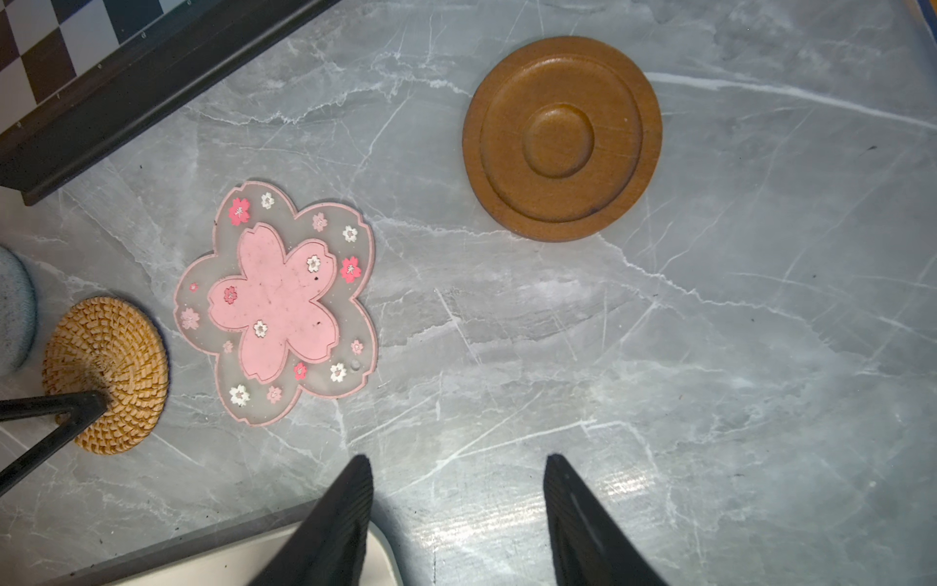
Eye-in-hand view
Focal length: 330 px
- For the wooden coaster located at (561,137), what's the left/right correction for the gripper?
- right by 0.064 m
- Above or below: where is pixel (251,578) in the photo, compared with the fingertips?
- below
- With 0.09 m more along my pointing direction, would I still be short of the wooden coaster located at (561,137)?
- yes
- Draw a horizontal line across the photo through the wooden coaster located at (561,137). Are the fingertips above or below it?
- below
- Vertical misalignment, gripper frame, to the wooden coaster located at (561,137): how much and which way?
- up by 0.073 m
